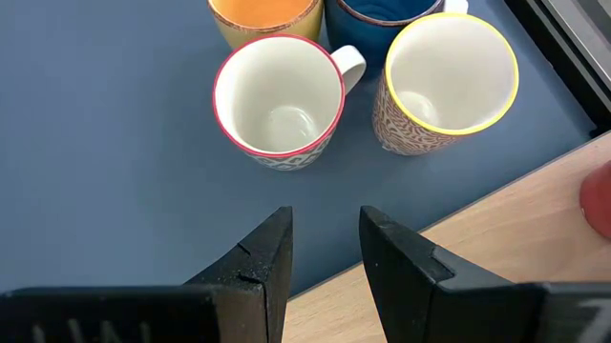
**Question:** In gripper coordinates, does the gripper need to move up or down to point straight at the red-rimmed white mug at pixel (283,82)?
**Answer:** It's up.

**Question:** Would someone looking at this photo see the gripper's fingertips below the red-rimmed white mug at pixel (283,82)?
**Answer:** Yes.

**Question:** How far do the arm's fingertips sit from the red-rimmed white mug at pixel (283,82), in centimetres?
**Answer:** approx 17.2 cm

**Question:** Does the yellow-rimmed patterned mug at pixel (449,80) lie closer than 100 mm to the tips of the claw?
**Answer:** no

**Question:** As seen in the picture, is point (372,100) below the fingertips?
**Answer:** No.

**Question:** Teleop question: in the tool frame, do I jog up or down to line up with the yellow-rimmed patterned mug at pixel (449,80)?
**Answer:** Shift up.

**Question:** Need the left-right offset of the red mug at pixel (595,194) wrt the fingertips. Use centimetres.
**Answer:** From here, 20.2 cm to the right.

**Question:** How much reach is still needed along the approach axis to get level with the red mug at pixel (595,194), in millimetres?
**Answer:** About 111 mm.

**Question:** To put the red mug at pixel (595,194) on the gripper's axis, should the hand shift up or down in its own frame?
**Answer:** Shift down.

